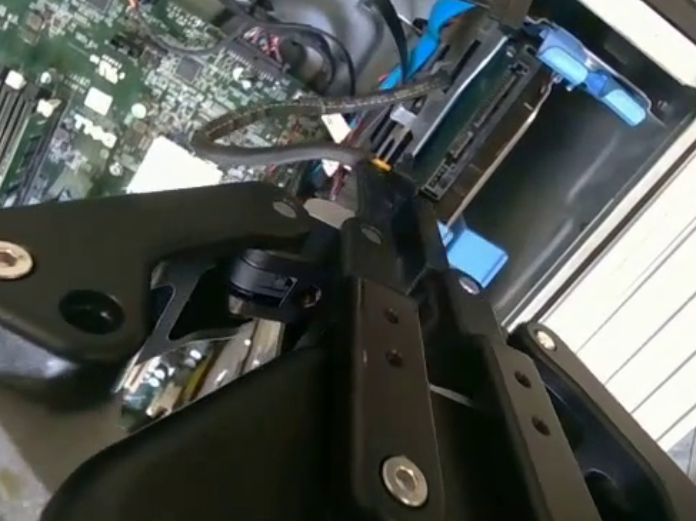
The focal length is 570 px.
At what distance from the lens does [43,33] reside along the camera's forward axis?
0.32 metres

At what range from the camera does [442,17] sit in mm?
212

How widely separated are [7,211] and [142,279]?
0.78 inches

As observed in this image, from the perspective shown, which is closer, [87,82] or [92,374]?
[92,374]

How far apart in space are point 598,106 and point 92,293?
23.8 cm

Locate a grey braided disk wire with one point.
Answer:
(267, 154)

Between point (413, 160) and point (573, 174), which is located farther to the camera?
point (573, 174)

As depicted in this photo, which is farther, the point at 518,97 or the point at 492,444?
the point at 518,97

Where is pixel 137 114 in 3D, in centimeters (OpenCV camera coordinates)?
(-12.3, -8.6, 33.0)

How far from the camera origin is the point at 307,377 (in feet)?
0.28

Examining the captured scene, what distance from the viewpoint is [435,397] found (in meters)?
0.09

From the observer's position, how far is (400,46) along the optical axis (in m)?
0.23

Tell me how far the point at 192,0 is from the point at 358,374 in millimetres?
299

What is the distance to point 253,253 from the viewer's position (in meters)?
0.10

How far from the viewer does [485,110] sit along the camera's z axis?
0.19 metres

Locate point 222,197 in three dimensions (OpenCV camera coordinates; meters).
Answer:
(-0.023, -0.012, 0.105)

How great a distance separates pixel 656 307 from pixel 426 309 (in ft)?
1.14

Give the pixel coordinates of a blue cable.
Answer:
[432, 33]

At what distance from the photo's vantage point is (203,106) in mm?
331
